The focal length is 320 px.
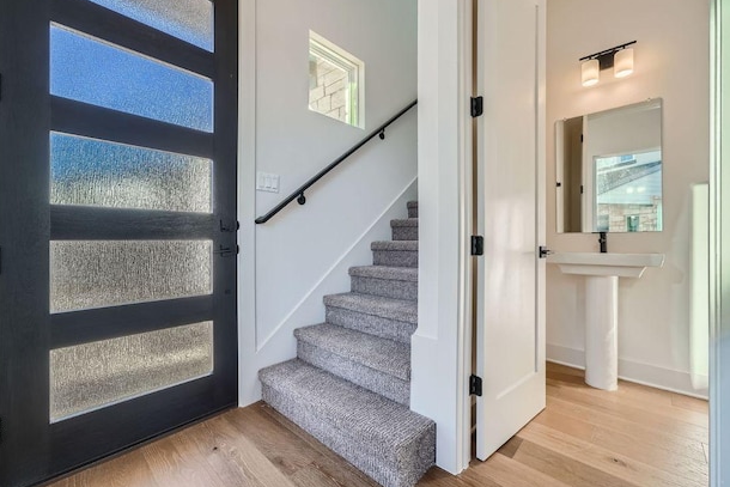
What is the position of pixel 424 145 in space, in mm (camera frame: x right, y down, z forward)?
(272, -454, 1494)

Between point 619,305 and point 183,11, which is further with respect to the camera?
point 619,305

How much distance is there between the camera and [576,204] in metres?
2.57

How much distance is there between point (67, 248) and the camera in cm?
136

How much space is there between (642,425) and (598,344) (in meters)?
0.55

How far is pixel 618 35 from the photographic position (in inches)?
92.6

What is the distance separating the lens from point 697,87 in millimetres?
2070

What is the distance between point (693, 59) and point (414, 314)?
2.42 m

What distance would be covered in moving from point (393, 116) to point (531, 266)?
6.14ft

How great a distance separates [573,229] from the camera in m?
2.57

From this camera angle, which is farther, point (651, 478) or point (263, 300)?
point (263, 300)

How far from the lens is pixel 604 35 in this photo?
7.89 ft

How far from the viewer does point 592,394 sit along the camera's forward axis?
211 centimetres

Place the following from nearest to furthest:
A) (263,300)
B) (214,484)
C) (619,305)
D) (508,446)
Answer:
(214,484) < (508,446) < (263,300) < (619,305)

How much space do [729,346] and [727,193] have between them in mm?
367

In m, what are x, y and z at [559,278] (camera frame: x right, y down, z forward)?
(1.57, 0.28, 2.65)

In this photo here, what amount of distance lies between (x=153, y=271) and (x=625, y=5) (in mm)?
3503

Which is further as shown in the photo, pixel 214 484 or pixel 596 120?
pixel 596 120

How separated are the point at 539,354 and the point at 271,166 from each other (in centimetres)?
194

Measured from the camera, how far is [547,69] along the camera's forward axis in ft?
8.75

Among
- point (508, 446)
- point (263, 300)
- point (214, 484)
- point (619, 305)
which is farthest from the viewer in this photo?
point (619, 305)

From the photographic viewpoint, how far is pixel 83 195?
1.39 m

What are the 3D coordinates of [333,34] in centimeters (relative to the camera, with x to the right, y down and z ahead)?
(-24, -160, 245)
